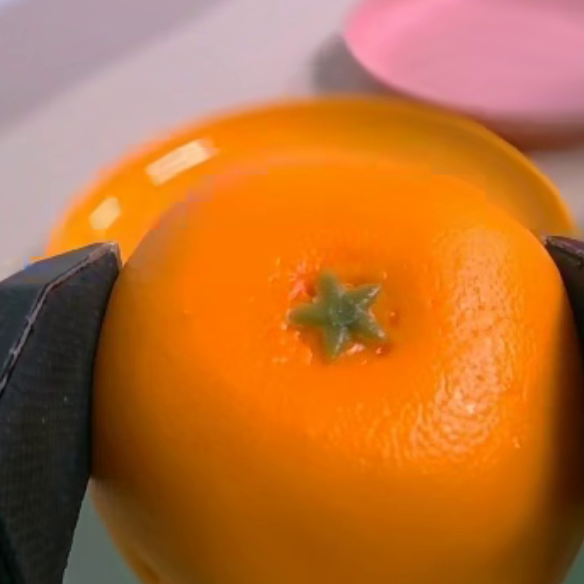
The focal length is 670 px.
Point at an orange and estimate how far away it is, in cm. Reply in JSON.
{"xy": [336, 370], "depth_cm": 7.5}
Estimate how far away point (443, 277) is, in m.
0.08
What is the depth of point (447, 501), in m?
0.07
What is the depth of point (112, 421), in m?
0.08
